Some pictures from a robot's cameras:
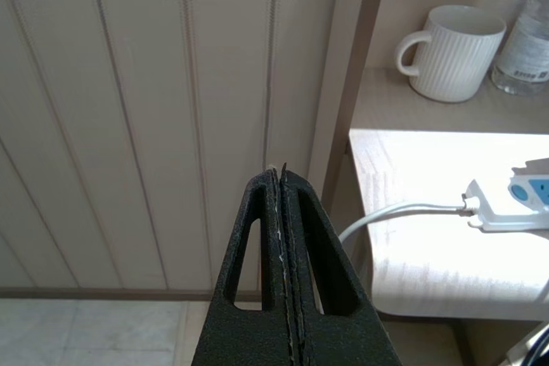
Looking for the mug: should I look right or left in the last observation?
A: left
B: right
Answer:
B: right
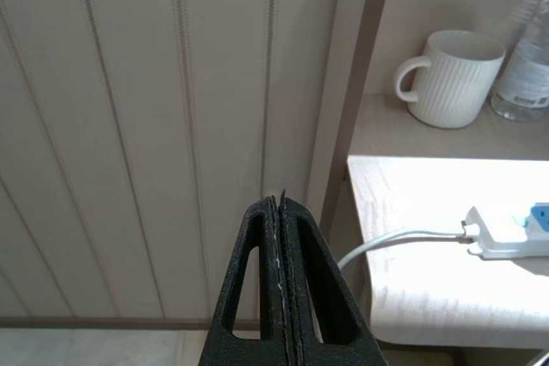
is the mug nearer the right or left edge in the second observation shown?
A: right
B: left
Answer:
A: right
